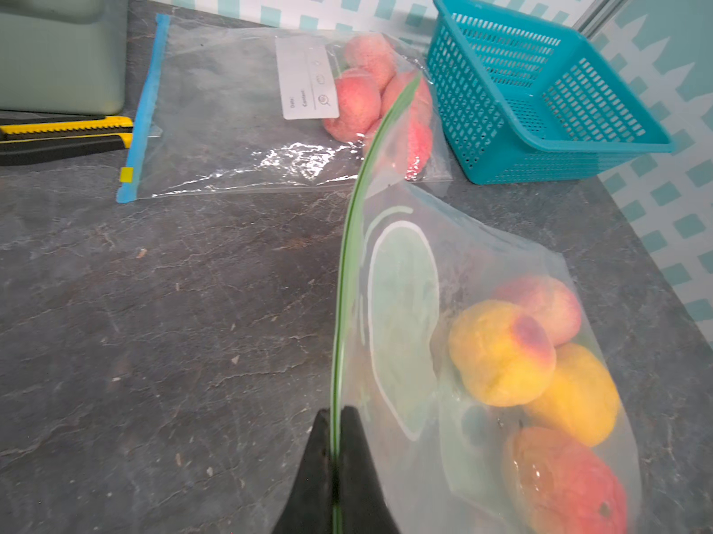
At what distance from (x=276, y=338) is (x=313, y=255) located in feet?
0.273

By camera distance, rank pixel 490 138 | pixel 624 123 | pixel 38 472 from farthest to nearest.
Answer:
pixel 624 123
pixel 490 138
pixel 38 472

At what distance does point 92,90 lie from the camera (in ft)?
0.753

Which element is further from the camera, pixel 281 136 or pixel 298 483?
pixel 281 136

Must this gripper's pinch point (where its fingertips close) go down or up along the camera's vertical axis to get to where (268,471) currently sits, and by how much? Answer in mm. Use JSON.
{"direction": "down", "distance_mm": 85}

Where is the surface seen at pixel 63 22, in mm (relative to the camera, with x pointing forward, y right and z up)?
(181, -196, 153)

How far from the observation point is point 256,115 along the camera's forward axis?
33.2 cm

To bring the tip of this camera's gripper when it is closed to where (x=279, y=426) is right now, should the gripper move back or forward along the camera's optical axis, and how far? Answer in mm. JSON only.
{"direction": "forward", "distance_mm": 125}

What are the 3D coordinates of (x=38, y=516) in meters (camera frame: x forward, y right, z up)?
(0.158, -0.178, -0.131)

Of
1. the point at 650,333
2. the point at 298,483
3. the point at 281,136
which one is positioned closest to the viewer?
the point at 298,483

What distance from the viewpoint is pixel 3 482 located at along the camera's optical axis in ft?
0.517

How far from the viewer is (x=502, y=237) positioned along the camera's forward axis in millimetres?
406

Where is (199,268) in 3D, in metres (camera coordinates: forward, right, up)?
(0.244, -0.133, -0.001)

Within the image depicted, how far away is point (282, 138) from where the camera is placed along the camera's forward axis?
0.334 meters

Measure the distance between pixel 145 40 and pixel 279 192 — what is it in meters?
0.232

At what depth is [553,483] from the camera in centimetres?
25.4

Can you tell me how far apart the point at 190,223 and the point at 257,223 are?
5.8 cm

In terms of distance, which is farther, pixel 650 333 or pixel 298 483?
pixel 650 333

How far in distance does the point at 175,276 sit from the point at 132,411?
9.4 centimetres

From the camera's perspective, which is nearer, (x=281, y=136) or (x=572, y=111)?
(x=281, y=136)

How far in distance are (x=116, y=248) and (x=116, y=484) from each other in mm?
154

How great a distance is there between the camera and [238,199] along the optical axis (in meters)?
0.283

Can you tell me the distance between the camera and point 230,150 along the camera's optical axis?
0.983ft

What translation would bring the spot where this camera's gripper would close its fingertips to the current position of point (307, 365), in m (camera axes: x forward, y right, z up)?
(0.150, -0.034, -0.028)

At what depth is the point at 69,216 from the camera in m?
0.221

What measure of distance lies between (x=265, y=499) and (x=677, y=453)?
448 millimetres

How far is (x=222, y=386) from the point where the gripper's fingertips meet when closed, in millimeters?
156
